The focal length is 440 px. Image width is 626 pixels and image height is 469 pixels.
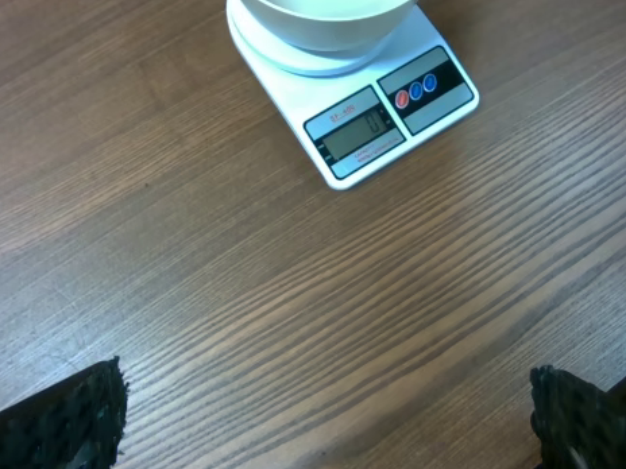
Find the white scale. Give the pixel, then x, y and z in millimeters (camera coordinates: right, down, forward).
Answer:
[371,117], at (48, -95, 353)

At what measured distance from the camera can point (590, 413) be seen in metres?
0.076

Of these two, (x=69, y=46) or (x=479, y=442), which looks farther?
(x=69, y=46)

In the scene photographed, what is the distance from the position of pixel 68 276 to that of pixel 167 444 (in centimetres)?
14.8

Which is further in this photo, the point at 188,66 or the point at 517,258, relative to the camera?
the point at 188,66

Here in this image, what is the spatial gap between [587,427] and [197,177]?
0.331 m

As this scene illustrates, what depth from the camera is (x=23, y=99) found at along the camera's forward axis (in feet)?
1.227

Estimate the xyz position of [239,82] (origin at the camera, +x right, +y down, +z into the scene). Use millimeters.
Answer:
(-62, -130, 379)

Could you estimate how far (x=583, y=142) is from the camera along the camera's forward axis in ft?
1.224

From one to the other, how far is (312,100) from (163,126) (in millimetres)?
126

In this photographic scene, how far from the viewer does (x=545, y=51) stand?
38.9 cm

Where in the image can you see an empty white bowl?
(327, 10)

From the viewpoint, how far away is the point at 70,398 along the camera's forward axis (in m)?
0.080

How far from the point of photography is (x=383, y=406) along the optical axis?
0.332 m

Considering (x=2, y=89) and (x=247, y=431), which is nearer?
(x=247, y=431)

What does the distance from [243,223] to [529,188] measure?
0.799ft

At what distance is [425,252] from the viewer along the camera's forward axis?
0.353 metres

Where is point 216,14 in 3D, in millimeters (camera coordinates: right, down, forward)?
(-85, -196, 391)

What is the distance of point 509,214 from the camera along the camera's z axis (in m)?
0.360
